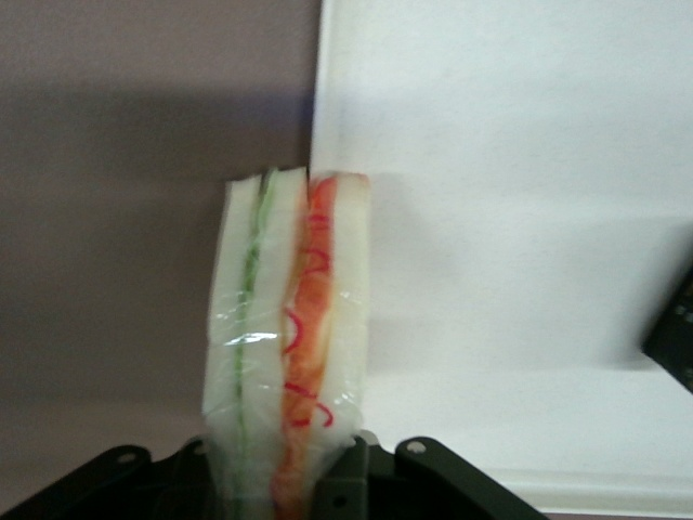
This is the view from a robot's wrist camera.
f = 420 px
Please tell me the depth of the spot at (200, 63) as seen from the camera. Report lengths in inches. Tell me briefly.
That's 6.2 inches.
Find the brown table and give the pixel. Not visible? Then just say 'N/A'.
(142, 129)
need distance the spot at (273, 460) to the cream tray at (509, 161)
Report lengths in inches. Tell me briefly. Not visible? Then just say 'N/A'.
It's about 5.6 inches.
